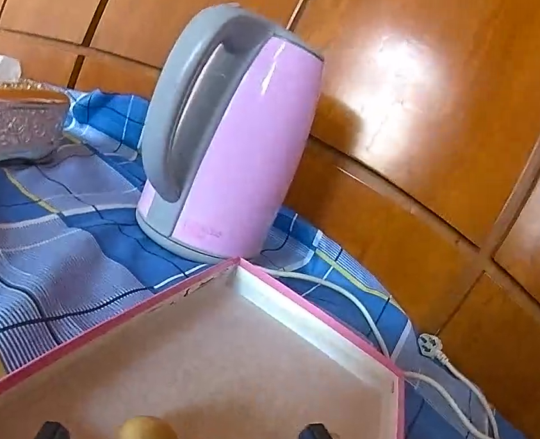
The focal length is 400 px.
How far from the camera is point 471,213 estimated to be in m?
0.495

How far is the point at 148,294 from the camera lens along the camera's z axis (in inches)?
11.31

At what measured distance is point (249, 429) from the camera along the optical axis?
0.676ft

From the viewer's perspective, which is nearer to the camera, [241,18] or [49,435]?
[49,435]

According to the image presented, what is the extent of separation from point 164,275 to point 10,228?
142 mm

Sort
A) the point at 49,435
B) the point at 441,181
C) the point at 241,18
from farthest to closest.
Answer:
the point at 441,181 → the point at 241,18 → the point at 49,435

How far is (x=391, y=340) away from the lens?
46.0 centimetres

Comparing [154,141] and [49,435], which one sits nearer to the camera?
[49,435]

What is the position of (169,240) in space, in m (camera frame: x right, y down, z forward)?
(-0.096, 0.019, 0.368)

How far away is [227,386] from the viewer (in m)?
0.231

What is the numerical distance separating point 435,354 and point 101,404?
46.7 cm

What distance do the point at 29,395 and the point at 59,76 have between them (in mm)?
747

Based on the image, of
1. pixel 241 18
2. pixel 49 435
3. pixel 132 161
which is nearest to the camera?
pixel 49 435

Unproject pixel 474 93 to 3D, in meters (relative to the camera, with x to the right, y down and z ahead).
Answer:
(0.287, -0.188, 0.476)

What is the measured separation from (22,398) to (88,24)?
0.748 metres

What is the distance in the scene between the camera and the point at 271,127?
35.7 centimetres

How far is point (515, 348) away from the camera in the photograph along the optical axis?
47.8 centimetres

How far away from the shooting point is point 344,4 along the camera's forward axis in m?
0.519

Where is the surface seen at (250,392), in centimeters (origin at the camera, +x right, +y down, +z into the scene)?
(-1.0, 11.1, 23.7)

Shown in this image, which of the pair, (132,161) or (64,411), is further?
(132,161)

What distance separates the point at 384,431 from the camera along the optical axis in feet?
0.858

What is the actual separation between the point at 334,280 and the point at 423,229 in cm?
14.6

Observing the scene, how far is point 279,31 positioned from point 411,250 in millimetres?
337
